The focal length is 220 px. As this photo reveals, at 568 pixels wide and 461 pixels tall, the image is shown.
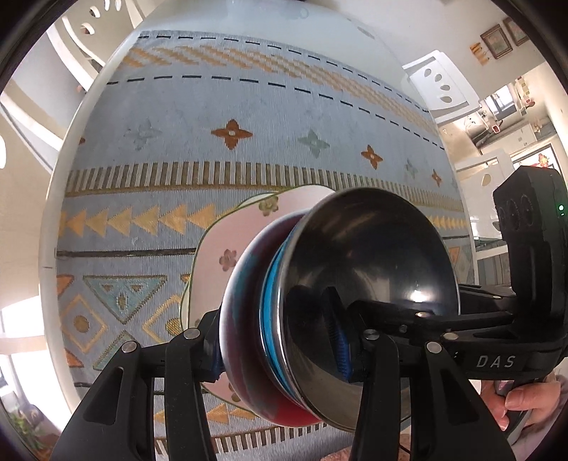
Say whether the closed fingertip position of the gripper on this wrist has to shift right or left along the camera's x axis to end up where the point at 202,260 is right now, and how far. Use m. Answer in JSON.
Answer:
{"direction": "left", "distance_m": 0.050}

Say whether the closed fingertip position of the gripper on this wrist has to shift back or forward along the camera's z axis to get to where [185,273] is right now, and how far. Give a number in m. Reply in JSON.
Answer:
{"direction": "forward", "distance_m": 0.038}

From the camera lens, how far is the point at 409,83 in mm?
459

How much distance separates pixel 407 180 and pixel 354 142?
113 millimetres

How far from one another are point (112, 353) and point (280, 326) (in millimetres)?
173

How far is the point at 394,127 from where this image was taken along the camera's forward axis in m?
0.33

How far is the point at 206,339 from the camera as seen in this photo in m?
0.07

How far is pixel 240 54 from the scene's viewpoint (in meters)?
0.24

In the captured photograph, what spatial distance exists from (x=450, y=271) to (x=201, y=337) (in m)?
0.14

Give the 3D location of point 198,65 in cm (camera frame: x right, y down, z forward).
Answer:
(-11.5, -23.5, 21.5)

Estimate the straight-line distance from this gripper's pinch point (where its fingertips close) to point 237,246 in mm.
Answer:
45

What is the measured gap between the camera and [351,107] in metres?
0.29

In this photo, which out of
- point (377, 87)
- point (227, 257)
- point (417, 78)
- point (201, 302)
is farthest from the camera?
point (417, 78)

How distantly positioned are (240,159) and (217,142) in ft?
0.10

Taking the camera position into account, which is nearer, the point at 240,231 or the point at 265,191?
the point at 240,231

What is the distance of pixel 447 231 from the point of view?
0.33m

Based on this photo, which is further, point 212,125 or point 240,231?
point 212,125

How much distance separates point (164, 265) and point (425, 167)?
0.45 metres

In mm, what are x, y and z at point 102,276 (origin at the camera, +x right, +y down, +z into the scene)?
(-155, 35, 139)

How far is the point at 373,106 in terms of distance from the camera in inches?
12.78

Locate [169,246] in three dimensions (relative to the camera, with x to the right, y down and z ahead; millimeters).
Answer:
(-95, 9, 168)

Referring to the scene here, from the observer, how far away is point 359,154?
0.27 meters

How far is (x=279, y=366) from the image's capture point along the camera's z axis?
0.229 feet

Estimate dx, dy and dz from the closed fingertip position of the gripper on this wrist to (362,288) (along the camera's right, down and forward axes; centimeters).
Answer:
(5.3, -0.1, 0.1)

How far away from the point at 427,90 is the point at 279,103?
834mm

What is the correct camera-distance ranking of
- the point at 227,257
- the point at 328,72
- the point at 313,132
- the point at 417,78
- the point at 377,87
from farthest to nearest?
1. the point at 417,78
2. the point at 377,87
3. the point at 328,72
4. the point at 313,132
5. the point at 227,257

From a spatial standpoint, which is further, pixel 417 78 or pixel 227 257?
pixel 417 78
